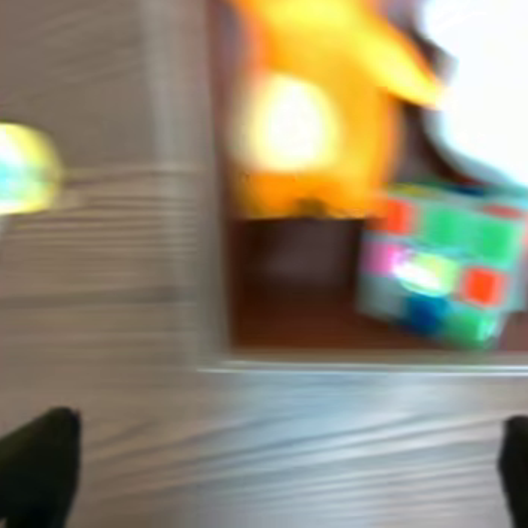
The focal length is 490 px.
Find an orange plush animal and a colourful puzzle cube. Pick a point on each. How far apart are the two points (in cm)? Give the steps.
Orange plush animal: at (333, 63), depth ≈ 18.1 cm
Colourful puzzle cube: at (446, 236), depth ≈ 18.8 cm
Difference in the image plane ≈ 7.8 cm
Depth difference = 18.8 − 18.1 = 0.7 cm
Total distance = √(difference in the image plane² + depth difference²) = √(7.8² + 0.7²) = 7.8 cm
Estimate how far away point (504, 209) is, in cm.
18.9
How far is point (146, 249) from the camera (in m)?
0.276
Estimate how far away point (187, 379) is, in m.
0.300
